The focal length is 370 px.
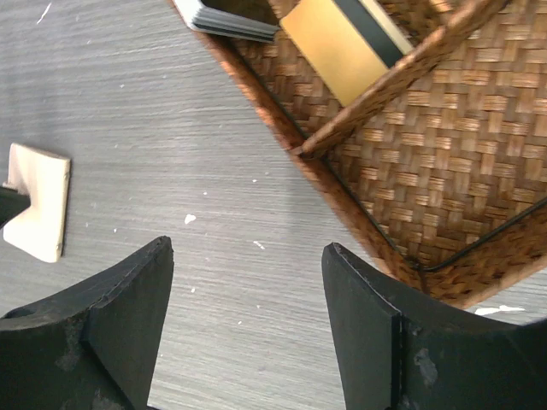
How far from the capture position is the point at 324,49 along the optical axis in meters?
0.251

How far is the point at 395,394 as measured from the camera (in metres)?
0.076

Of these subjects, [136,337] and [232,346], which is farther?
[232,346]

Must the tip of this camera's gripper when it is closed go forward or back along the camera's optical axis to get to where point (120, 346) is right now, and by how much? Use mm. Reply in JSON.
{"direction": "back", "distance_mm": 58}

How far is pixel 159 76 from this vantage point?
0.304 m

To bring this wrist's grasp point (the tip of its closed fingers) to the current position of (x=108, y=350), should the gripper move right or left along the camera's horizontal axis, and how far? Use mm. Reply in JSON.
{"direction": "left", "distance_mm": 27}

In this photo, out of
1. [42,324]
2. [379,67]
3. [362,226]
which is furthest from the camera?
[379,67]

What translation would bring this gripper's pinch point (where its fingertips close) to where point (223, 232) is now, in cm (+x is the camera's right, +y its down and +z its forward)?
(-3.0, 0.5, 15.3)

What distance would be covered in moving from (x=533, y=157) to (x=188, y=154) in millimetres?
239

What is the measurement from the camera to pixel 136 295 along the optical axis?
0.335 ft

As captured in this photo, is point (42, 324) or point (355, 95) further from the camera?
point (355, 95)

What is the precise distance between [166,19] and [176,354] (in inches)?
11.47

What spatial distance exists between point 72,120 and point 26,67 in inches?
3.07

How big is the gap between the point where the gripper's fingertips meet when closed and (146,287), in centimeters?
4.7

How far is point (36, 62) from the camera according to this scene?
0.345 metres

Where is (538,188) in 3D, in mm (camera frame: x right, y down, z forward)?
(158, -10, 228)

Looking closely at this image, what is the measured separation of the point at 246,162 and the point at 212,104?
5.4cm

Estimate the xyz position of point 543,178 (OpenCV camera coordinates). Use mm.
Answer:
(160, -16, 227)

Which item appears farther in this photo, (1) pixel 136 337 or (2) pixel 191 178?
(2) pixel 191 178

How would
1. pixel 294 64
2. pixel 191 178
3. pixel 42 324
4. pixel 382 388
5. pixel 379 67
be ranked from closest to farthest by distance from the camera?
pixel 42 324, pixel 382 388, pixel 379 67, pixel 294 64, pixel 191 178

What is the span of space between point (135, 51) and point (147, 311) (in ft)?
0.874

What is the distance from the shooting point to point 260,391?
0.311 meters

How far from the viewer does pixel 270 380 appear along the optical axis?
0.306 meters

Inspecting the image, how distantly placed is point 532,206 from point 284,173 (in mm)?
158

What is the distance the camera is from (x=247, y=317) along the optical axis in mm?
305

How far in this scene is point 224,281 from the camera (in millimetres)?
308

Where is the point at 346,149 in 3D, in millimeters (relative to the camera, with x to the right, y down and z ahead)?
(51, -38, 261)
